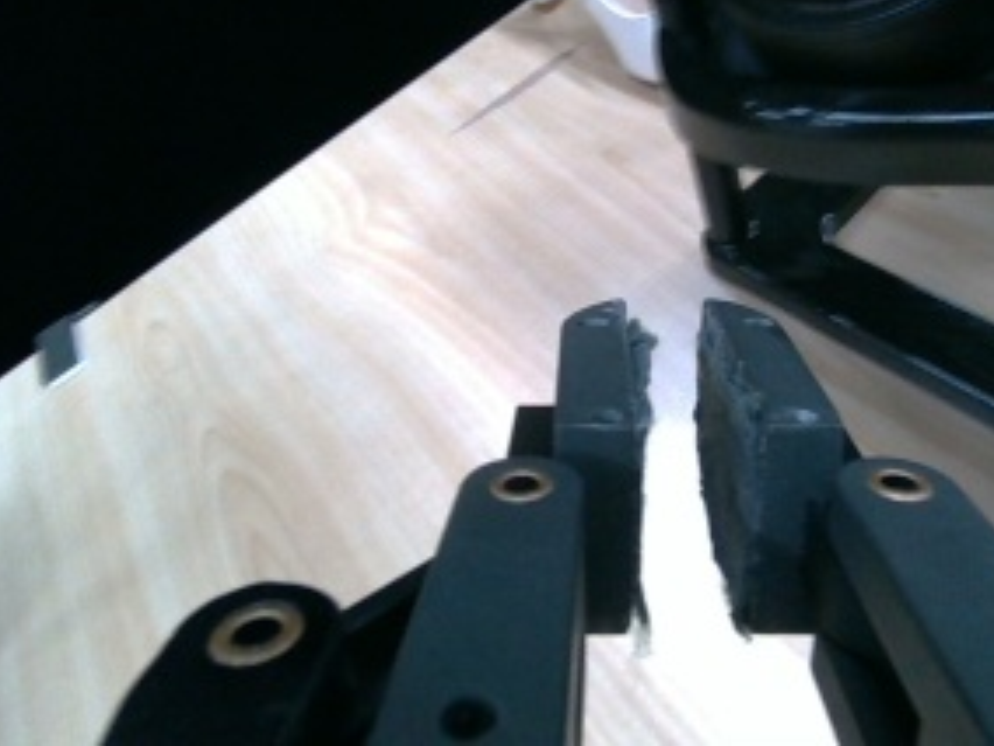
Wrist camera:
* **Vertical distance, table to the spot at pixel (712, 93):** 106 mm
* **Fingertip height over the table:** 138 mm
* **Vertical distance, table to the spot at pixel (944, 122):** 108 mm
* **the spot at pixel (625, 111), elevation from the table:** 0 mm
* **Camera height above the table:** 231 mm
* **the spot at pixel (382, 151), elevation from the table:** 0 mm
